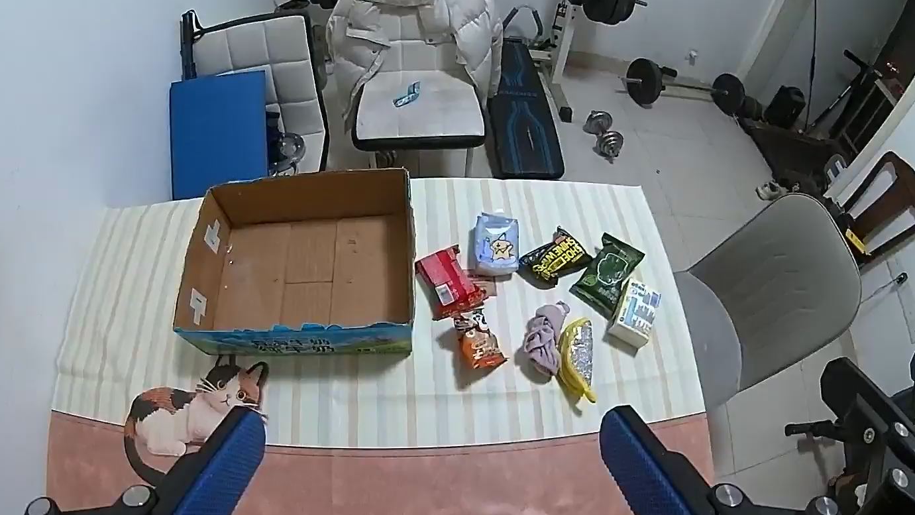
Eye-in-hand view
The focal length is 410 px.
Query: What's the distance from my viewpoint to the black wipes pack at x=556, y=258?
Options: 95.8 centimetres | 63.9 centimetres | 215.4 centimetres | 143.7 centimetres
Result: 63.9 centimetres
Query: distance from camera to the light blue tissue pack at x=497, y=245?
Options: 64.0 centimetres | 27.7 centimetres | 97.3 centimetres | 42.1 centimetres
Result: 64.0 centimetres
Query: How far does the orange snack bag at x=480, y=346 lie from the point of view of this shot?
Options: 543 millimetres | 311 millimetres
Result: 543 millimetres
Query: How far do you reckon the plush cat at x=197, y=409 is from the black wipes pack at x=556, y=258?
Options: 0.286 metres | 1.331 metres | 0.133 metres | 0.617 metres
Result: 0.617 metres
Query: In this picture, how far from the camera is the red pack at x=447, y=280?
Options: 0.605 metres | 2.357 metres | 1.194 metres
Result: 0.605 metres
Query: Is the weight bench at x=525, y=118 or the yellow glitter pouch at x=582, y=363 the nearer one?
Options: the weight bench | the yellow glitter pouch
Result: the yellow glitter pouch
